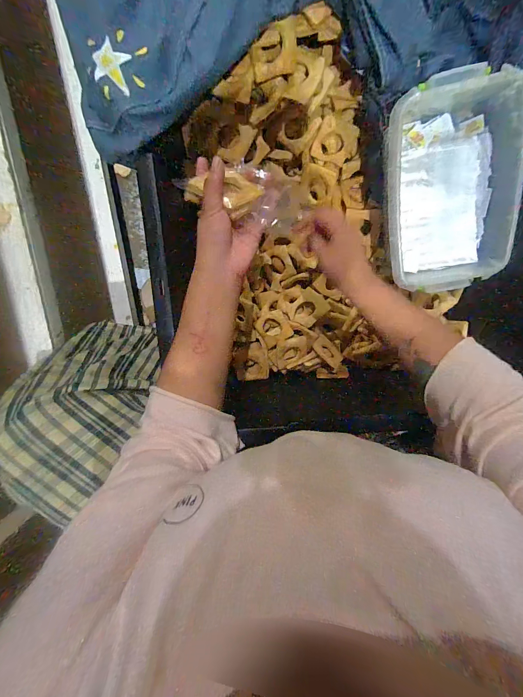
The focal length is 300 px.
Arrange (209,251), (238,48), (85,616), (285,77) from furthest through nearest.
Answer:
1. (285,77)
2. (238,48)
3. (209,251)
4. (85,616)

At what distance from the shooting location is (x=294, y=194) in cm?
48.9

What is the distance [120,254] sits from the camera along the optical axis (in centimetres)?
64.3

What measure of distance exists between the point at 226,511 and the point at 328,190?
47.2 cm

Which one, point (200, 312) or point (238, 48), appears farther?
point (238, 48)

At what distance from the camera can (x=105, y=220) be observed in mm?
619

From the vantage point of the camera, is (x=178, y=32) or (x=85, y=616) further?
(x=178, y=32)

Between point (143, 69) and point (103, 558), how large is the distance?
0.445 meters

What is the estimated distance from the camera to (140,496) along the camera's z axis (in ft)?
0.749

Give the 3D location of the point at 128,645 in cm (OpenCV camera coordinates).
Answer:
(-6.1, 13.6, 13.8)

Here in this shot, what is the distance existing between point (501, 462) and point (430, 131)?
399 mm

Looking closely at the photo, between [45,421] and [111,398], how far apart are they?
66mm

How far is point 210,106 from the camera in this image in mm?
376

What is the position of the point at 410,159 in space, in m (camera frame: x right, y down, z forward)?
(0.198, -0.250, 0.399)

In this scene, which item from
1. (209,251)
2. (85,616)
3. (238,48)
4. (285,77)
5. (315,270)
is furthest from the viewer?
(315,270)

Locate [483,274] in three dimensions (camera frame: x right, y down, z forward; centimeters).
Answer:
(28.8, -9.6, 39.1)

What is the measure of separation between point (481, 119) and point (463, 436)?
1.257 feet

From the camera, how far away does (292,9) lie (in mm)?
337

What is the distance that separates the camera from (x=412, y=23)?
1.135 feet

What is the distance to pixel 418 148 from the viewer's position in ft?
1.289

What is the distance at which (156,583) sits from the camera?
160 mm

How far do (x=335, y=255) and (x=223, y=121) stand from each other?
253mm
